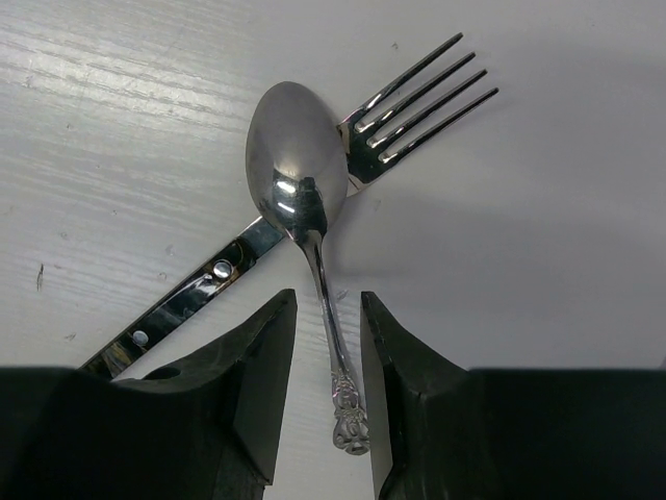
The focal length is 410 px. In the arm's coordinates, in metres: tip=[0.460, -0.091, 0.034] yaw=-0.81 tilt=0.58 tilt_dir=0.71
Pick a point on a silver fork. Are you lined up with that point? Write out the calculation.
Silver fork: at (370, 160)
Where the gripper would land: (326, 291)
Gap right in the image ≈ 0.016 m
Gap up in the image ≈ 0.048 m
Image right, in the arm's axes = (cos(yaw), sin(yaw)) = (cos(-0.81), sin(-0.81)) = (0.689, -0.724)
Image up, in the arm's axes = (-sin(yaw), cos(yaw)) = (0.724, 0.689)
Move = gap right · image right + gap up · image up = 0.016 · (0.689, -0.724) + 0.048 · (0.724, 0.689) = (0.046, 0.021) m
Goal = tip + move = (0.460, -0.091) + (0.046, 0.021) = (0.506, -0.070) m
Length of the move = √(0.046² + 0.021²) = 0.051 m
Lined up (within 0.02 m)? 0.051 ≥ 0.02, so no
